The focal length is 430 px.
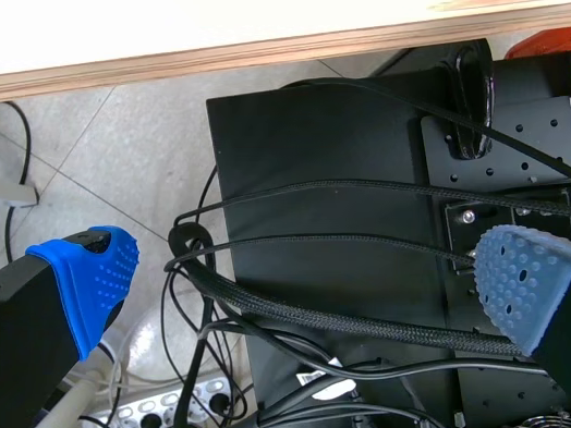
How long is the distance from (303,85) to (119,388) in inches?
27.51

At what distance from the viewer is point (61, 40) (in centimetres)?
8.7

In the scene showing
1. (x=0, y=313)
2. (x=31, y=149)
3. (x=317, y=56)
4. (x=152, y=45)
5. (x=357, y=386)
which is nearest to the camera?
(x=0, y=313)

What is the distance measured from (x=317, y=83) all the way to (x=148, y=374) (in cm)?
69.5

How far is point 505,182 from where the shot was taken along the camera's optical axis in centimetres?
33.5

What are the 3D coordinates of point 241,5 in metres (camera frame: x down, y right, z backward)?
(-0.044, -0.009, -0.091)

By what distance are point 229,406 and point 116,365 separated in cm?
22.9

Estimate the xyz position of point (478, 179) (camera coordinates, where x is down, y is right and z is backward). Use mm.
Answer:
(-27, 148, -333)

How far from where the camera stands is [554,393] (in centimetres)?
34.4

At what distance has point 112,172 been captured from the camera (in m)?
0.829

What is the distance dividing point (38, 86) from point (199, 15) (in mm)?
40

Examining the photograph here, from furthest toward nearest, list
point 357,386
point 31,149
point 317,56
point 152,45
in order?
point 31,149 > point 357,386 > point 317,56 > point 152,45

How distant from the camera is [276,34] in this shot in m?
0.093

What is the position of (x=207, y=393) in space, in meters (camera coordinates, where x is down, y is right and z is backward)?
(0.322, -0.139, -0.751)

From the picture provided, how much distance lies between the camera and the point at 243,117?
32.1cm

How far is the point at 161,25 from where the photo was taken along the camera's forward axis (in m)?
0.089

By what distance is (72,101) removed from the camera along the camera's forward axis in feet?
2.688

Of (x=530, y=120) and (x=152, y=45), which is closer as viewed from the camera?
(x=152, y=45)

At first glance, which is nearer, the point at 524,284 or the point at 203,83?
the point at 524,284

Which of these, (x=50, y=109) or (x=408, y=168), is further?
(x=50, y=109)

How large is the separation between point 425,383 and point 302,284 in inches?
4.99

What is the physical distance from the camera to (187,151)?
846 mm

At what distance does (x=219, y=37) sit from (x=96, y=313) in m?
0.067
